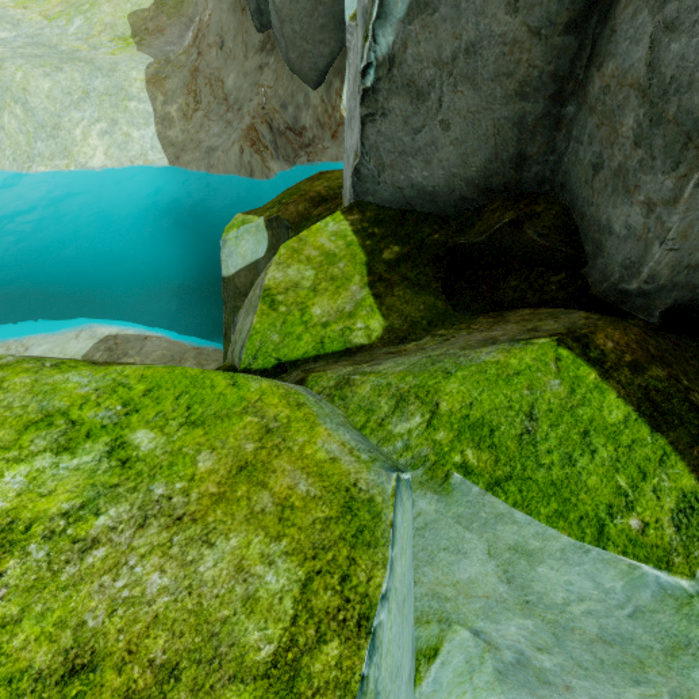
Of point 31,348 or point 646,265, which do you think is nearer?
point 646,265

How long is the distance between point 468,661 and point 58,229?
2735 cm

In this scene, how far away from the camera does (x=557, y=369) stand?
268 centimetres

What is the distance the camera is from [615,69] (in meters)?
3.53

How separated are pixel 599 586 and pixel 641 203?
3.04 meters

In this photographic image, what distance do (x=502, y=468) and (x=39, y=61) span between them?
3362 centimetres

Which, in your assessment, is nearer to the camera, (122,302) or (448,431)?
(448,431)

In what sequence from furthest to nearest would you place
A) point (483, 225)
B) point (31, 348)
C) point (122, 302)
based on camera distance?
point (122, 302) > point (31, 348) > point (483, 225)

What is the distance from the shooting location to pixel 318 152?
23.4 metres

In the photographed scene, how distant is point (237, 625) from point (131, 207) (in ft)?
86.7

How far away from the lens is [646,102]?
130 inches

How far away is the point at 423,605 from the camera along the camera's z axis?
253cm

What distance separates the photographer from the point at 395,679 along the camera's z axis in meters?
1.62

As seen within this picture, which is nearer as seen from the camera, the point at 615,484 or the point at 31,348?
the point at 615,484

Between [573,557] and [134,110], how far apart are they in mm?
29408

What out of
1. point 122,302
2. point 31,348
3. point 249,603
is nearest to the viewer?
point 249,603

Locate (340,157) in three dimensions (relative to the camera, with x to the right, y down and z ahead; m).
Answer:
(-0.46, -10.39, 23.40)

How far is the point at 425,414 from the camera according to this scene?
257 cm

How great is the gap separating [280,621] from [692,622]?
6.61 ft

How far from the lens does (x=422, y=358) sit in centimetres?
326

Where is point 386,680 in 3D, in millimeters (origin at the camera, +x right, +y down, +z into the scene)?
(129, 1139, 1488)

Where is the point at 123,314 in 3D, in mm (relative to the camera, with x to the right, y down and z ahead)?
(-11534, -1817, 22635)

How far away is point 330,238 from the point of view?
229 inches
